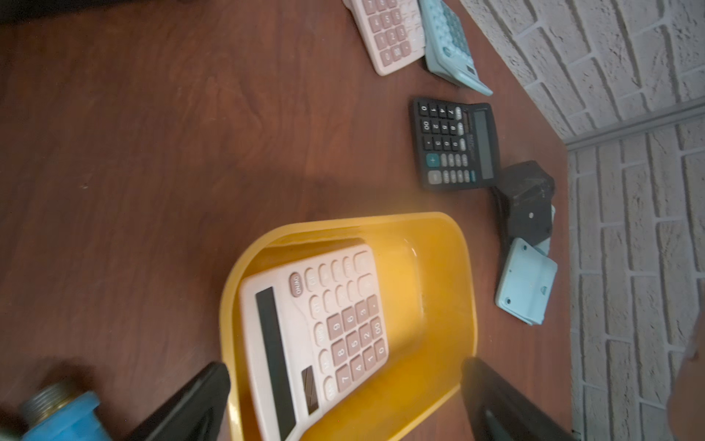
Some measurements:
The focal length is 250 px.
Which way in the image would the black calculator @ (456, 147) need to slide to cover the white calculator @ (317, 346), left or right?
Left

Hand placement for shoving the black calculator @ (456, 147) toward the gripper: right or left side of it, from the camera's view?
Right

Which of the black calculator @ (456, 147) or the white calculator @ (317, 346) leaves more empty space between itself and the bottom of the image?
The black calculator

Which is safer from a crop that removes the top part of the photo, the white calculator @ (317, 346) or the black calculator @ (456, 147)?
The white calculator

